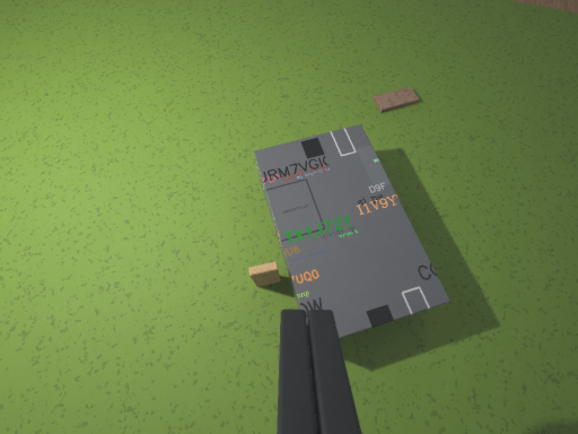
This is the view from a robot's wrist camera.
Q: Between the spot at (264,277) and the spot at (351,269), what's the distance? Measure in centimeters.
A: 7.4
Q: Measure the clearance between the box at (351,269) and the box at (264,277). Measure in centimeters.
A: 0.9
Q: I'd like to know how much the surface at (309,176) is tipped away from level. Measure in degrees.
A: 0
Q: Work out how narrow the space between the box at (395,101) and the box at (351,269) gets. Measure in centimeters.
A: 7.4
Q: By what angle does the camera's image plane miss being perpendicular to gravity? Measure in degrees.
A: 23
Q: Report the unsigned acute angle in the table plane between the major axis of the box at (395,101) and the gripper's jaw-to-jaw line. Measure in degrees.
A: 19
